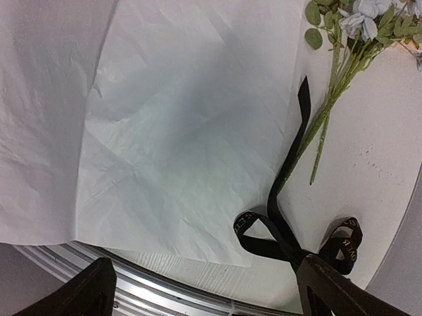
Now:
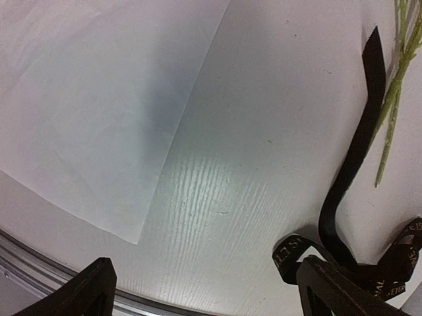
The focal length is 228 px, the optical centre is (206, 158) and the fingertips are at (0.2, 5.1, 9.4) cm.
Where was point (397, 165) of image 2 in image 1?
[328, 171]
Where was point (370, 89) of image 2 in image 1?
[303, 116]
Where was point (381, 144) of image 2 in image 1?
[313, 154]
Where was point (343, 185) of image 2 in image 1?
[283, 175]
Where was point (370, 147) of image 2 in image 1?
[303, 152]
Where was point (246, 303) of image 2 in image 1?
[211, 272]
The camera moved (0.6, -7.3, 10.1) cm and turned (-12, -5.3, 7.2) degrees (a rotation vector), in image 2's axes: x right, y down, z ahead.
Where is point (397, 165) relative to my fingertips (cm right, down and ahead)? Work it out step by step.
Match in image 1: (328, 171)
Lens distortion: significant, but it mostly cancels in the depth
Without the rotation = (328, 171) rotated by (12, 5.3, -7.2) degrees = (357, 104)
Shift in y = 104 − 165 = -61 px
Pixels from centre = 104 − 158 = -54 px
Depth = (focal length × move down − pixels from centre × move ahead) ÷ shift = (228 × (-7.3) − (-54) × 10.1) ÷ (-61) = (-1664.4 − (-545.4)) ÷ (-61) = -1119 ÷ (-61) = 18.3 cm
Right of the camera ≈ 20.4 cm
Down from the camera ≈ 0.8 cm
From the fingertips = (right, down, depth) − fingertips = (20.4, 0.8, 18.3) − (0.2, 5.1, 9.4) = (20.2, -4.3, 8.9) cm
Between the fingers? no
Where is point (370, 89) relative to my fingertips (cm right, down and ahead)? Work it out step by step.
Match in image 1: (303, 116)
Lens distortion: too large to triangulate
Depth ≈ 15.6 cm
Right of the camera ≈ 14.3 cm
Down from the camera ≈ -6.0 cm
From the fingertips = (right, down, depth) − fingertips = (14.3, -6.0, 15.6) − (0.2, 5.1, 9.4) = (14.1, -11.1, 6.2) cm
Between the fingers? no
